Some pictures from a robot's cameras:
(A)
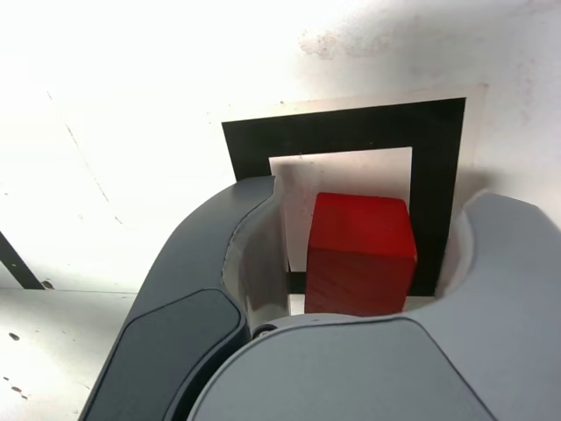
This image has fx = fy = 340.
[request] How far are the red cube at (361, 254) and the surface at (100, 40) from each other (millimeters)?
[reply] 135
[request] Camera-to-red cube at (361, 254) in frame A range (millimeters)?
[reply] 124
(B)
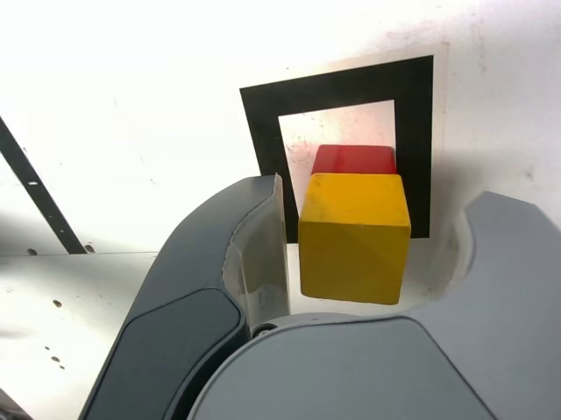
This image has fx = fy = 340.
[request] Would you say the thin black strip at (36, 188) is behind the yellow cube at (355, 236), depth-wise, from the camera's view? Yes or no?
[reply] Yes.
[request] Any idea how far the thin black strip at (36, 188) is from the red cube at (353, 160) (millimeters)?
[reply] 237
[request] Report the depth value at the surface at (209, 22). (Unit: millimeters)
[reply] 170
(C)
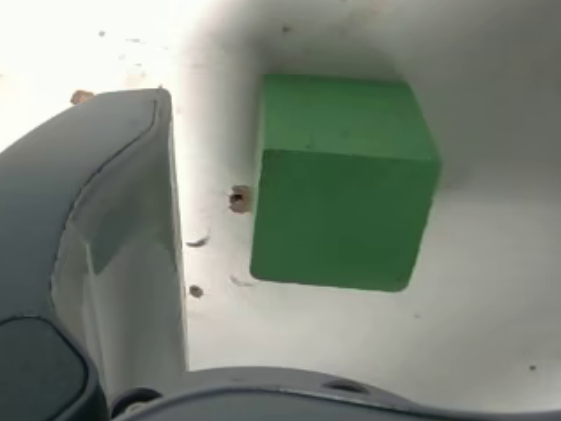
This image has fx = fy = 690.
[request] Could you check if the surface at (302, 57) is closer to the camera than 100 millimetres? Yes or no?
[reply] No.
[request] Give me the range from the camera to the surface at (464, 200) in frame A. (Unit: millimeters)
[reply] 149
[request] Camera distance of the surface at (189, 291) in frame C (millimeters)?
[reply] 235
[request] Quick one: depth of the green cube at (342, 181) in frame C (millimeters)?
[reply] 162
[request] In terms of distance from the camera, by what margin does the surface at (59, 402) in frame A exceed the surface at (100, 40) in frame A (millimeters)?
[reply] 231
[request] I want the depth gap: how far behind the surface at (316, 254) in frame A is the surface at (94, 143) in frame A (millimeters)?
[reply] 39
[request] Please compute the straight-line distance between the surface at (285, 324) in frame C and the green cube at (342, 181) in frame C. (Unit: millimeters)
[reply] 96
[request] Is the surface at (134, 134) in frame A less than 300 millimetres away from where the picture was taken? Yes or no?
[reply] Yes.
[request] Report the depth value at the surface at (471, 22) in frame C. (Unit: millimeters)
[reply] 182
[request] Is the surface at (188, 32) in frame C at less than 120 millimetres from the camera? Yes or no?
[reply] No.
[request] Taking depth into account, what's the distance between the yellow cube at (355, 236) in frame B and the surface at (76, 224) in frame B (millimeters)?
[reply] 236
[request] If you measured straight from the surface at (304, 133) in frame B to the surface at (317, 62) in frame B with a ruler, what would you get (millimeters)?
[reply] 38
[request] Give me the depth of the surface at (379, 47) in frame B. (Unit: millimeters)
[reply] 161
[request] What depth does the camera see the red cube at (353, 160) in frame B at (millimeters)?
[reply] 173
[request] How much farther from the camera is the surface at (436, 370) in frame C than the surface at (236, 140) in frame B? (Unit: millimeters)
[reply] 57
